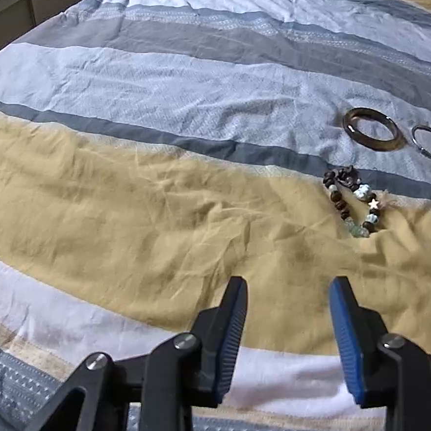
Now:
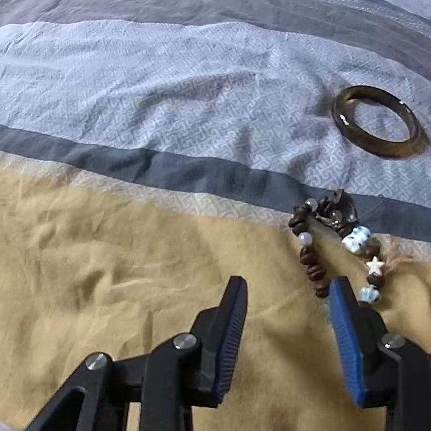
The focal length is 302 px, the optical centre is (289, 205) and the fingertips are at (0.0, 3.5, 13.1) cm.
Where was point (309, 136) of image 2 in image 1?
[330, 137]
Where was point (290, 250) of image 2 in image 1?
[325, 194]
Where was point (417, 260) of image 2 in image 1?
[399, 205]
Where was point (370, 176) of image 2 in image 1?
[368, 159]
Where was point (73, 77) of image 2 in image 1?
[160, 93]
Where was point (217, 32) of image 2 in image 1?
[261, 70]
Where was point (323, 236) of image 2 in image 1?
[342, 189]
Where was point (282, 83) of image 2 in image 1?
[311, 106]
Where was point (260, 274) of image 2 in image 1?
[308, 205]
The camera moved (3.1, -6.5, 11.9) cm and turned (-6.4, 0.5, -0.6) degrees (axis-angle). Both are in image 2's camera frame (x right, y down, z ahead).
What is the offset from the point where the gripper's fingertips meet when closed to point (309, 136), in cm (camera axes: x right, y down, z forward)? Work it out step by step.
In image 1: (330, 137)
Lens distortion: small
With the camera's turn undone = (330, 137) rotated by (6.4, -0.5, 0.6) degrees = (330, 101)
Shift in y = 101 − 136 = -35 px
Pixels from centre = 101 − 205 = -104 px
Depth = (focal length × move down − pixels from centre × move ahead) / shift = (302 × (-6.5) − (-104) × 11.9) / (-35) = (-1963 − (-1237.6)) / (-35) = -725.4 / (-35) = 20.7 cm
Right of the camera = (x − centre x) × depth / focal length = (309 − 289) × 20.7 / 302 = 1.4 cm
Down from the camera = (y − centre y) × depth / focal length = (136 − 205) × 20.7 / 302 = -4.7 cm
Offset = (right, down, depth) − fingertips = (1.4, -4.7, 20.7) − (0.0, 3.5, 13.1) = (1.4, -8.2, 7.6) cm
Between the fingers? no
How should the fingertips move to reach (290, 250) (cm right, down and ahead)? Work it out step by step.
In image 1: (325, 194)
Lens distortion: small
With the camera's turn undone = (325, 194) rotated by (6.4, -0.5, 0.6) degrees = (323, 160)
Shift in y = 160 − 250 = -90 px
Pixels from centre = 160 − 205 = -45 px
Depth = (focal length × move down − pixels from centre × move ahead) / shift = (302 × (-6.5) − (-45) × 11.9) / (-90) = (-1963 − (-535.5)) / (-90) = -1427.5 / (-90) = 15.9 cm
Right of the camera = (x − centre x) × depth / focal length = (290 − 289) × 15.9 / 302 = 0.1 cm
Down from the camera = (y − centre y) × depth / focal length = (250 − 205) × 15.9 / 302 = 2.4 cm
Offset = (right, down, depth) − fingertips = (0.1, 2.4, 15.9) − (0.0, 3.5, 13.1) = (0.1, -1.1, 2.8) cm
Between the fingers? no
